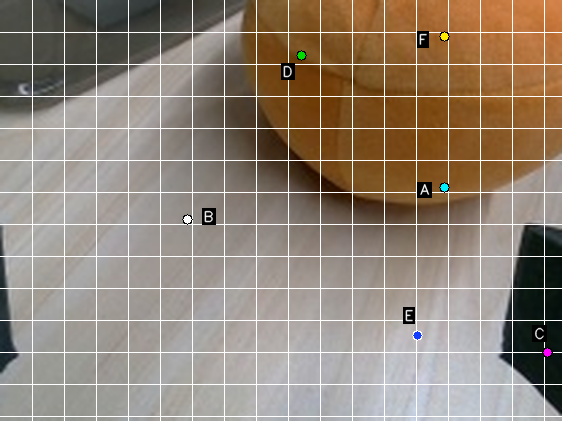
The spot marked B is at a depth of 19.7 centimetres.
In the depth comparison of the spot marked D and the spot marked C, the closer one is the spot marked C.
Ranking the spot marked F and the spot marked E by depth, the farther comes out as the spot marked E.
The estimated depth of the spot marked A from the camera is 18.8 centimetres.
